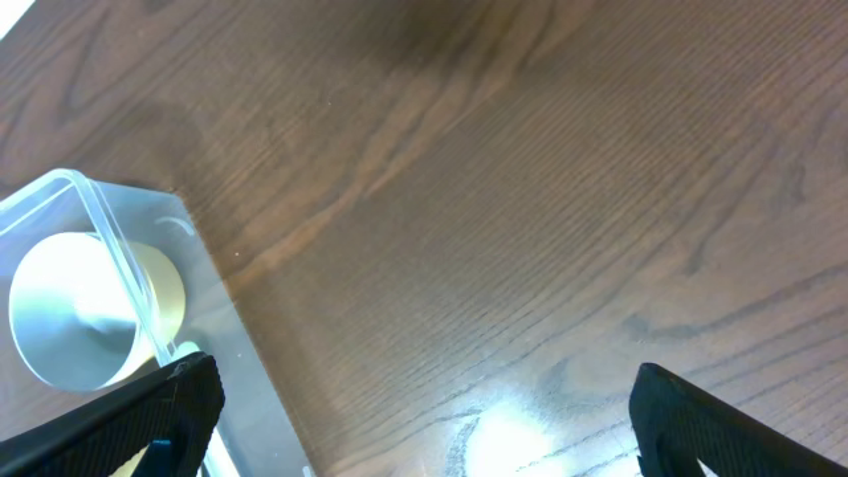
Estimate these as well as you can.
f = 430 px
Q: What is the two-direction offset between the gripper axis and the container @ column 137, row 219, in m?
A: 0.210 m to the left, then 0.047 m down
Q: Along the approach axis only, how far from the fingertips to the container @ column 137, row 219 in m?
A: 0.217 m
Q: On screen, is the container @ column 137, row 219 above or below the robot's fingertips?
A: above
